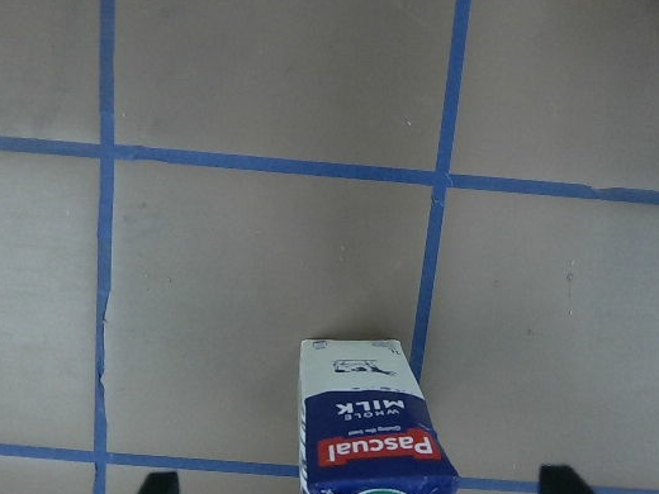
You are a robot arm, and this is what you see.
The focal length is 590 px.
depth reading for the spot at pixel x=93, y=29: 398 millimetres
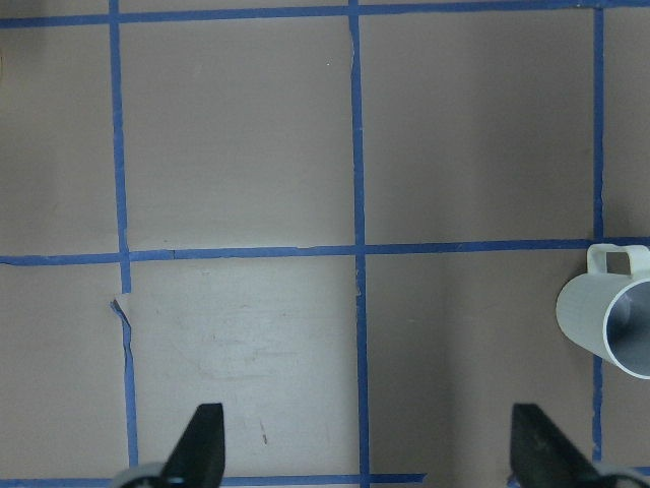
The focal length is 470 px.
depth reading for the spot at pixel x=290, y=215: 477 millimetres
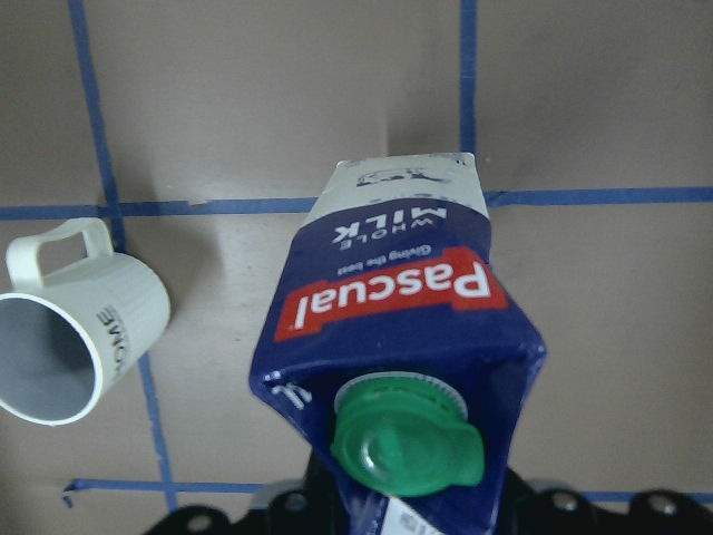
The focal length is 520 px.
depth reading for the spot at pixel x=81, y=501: 451 millimetres
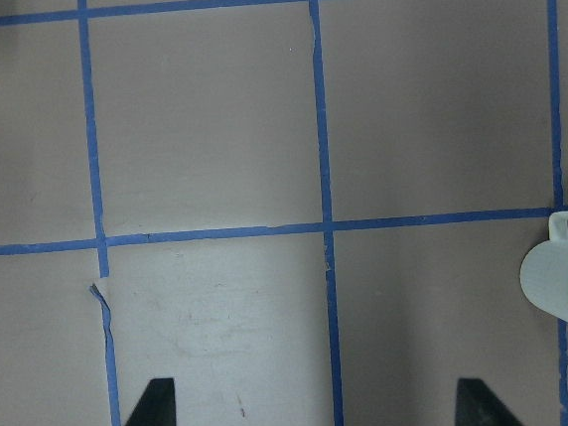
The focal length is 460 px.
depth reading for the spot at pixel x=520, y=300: 486 millimetres
